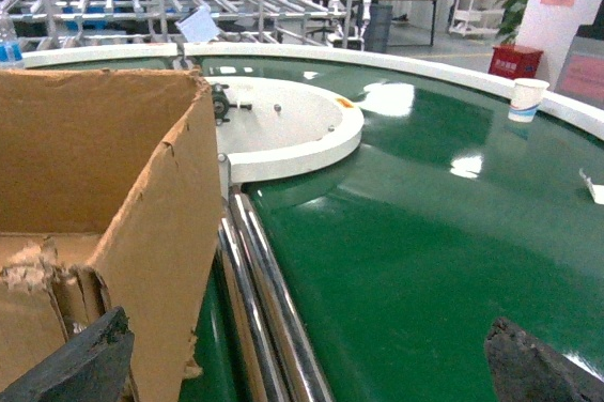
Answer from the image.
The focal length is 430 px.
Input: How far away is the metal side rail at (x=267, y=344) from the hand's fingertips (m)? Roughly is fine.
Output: Around 0.31 m, I'd say.
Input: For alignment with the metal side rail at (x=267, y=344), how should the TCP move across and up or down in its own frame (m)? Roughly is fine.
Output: Go 0.01 m to the left and 0.23 m down.
